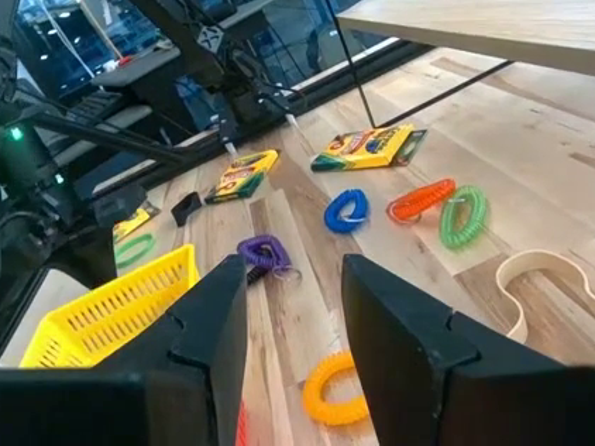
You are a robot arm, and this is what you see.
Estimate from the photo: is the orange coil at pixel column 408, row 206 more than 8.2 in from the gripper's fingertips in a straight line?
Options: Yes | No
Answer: Yes
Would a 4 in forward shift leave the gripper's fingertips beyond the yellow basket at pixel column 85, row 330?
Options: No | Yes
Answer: No
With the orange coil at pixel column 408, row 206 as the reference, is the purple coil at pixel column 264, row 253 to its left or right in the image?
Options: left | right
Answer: left
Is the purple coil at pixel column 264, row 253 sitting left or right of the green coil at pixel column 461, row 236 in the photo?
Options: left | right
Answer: left
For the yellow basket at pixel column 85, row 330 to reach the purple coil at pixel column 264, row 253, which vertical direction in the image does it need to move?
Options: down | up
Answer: up
